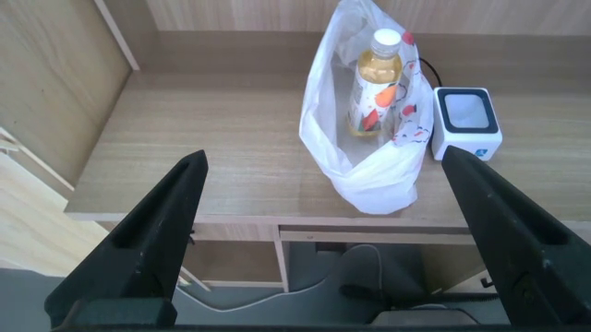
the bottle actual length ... 7.0 inches
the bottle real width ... 2.4 inches
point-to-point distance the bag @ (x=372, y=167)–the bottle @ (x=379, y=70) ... 5.6 inches
